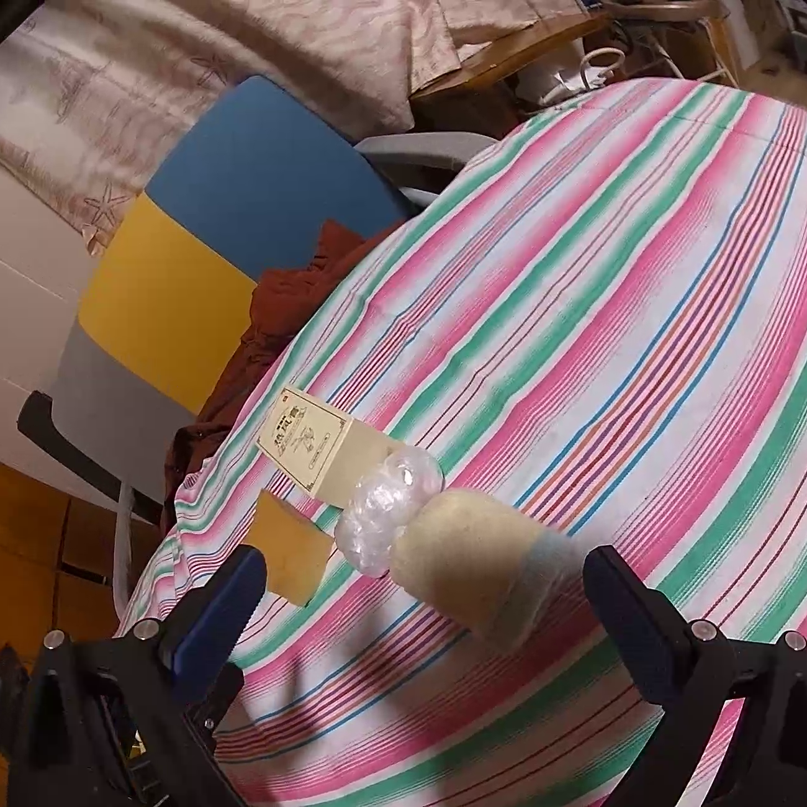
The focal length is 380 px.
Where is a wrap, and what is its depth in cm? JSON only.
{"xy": [388, 508], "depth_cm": 19.1}
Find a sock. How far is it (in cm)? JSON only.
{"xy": [475, 570], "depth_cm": 13.8}
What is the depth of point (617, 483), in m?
0.16
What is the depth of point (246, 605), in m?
0.09
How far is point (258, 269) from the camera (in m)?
0.74
